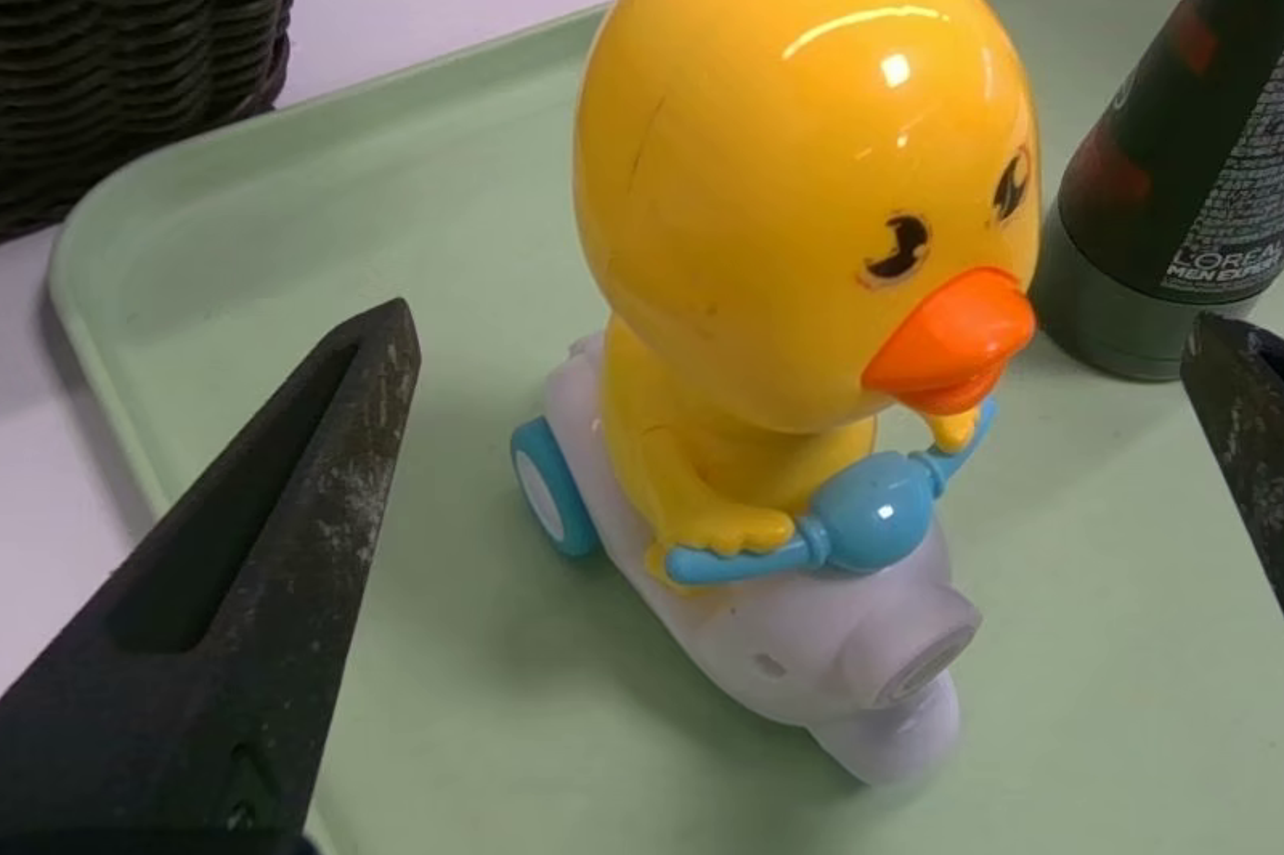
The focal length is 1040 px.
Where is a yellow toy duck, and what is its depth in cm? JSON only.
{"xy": [806, 127], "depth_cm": 9.6}
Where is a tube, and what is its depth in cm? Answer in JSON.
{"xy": [1191, 180], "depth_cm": 17.9}
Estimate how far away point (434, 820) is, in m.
0.159
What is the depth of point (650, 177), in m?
0.104
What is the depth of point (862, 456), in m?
0.145
